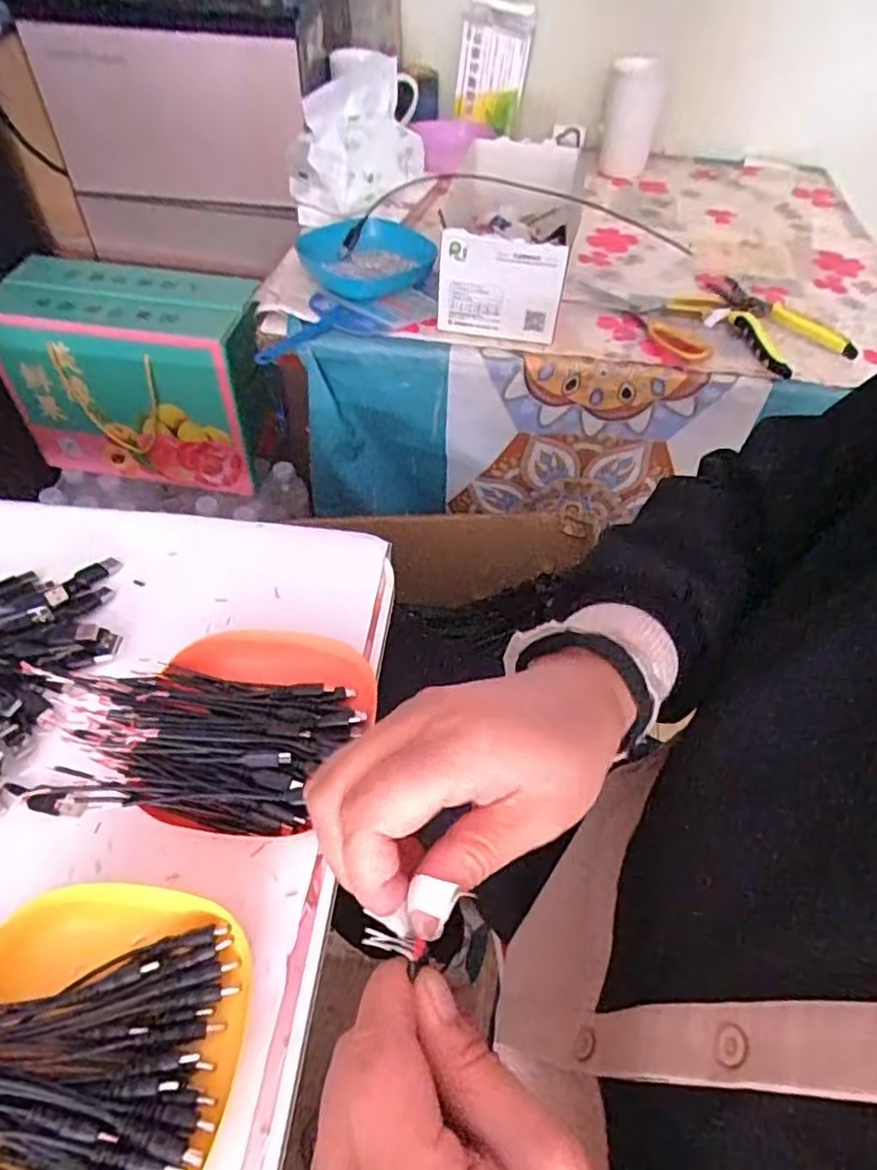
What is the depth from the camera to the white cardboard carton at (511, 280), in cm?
64.9
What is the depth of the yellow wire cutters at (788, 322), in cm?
71.1
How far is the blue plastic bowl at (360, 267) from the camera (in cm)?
73.9
